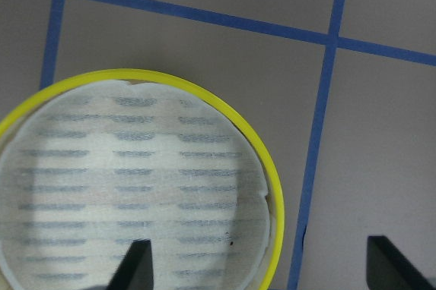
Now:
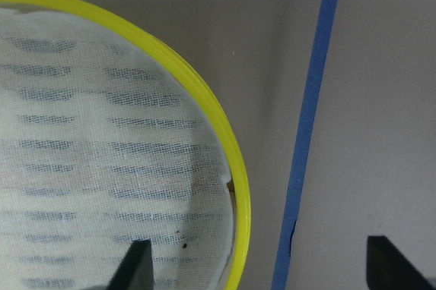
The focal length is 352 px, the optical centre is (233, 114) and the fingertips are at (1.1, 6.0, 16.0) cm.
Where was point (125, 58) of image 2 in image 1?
[193, 110]
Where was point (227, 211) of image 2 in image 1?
[264, 216]
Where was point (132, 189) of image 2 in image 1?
[194, 202]
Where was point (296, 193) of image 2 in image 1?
[306, 203]
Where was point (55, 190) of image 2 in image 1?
[140, 204]
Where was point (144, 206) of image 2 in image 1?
[203, 214]
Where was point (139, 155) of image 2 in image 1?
[200, 177]
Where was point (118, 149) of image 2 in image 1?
[185, 174]
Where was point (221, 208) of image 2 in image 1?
[258, 214]
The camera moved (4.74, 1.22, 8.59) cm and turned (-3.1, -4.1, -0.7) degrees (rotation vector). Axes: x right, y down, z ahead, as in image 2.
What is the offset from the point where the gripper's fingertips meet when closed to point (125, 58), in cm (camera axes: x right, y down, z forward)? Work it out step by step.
Same point in image 1: (193, 110)
Lens distortion: small
With the camera's turn undone = (193, 110) rotated by (3.1, 4.1, 0.7) degrees = (218, 91)
Shift in x = 218 − 125 = 93 px
Pixels from centre = 218 − 233 = -15 px
Depth = (focal length × move right − pixels from centre × move ahead) ÷ shift = (352 × 4.74 − (-15) × 8.59) ÷ 93 = (1668.48 − (-128.85)) ÷ 93 = 1797.33 ÷ 93 = 19.3 cm
Right of the camera = (x − centre x) × depth ÷ focal length = (125 − 233) × 19.3 ÷ 352 = -5.9 cm
Down from the camera = (y − centre y) × depth ÷ focal length = (58 − 114) × 19.3 ÷ 352 = -3.1 cm
From the fingertips = (right, down, depth) − fingertips = (-5.9, -3.1, 19.3) − (1.1, 6.0, 16.0) = (-7.0, -9.1, 3.3) cm
Between the fingers? no
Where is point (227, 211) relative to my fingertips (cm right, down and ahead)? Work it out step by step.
Same point in image 1: (264, 216)
Lens distortion: small
With the camera's turn undone = (264, 216) rotated by (3.1, 4.1, 0.7) degrees = (288, 197)
Shift in x = 288 − 227 = 61 px
Pixels from centre = 288 − 233 = 55 px
Depth = (focal length × move right − pixels from centre × move ahead) ÷ shift = (352 × 4.74 − 55 × 8.59) ÷ 61 = (1668.48 − 472.45) ÷ 61 = 1196.03 ÷ 61 = 19.6 cm
Right of the camera = (x − centre x) × depth ÷ focal length = (227 − 233) × 19.6 ÷ 352 = -0.3 cm
Down from the camera = (y − centre y) × depth ÷ focal length = (211 − 114) × 19.6 ÷ 352 = 5.4 cm
From the fingertips = (right, down, depth) − fingertips = (-0.3, 5.4, 19.6) − (1.1, 6.0, 16.0) = (-1.4, -0.6, 3.6) cm
Between the fingers? no
